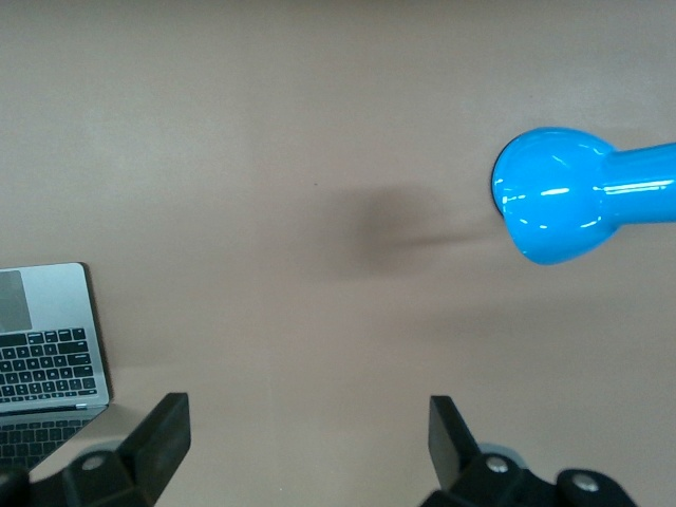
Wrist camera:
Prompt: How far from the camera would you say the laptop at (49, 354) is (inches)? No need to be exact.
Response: 22in

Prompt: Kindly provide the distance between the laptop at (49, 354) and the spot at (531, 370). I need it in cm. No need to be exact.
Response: 70cm

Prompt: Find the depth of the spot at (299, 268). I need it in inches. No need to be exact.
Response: 22in

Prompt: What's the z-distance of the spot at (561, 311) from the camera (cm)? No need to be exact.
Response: 59cm

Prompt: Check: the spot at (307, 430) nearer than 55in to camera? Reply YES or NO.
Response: YES

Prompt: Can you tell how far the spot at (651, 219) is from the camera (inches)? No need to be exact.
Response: 11in

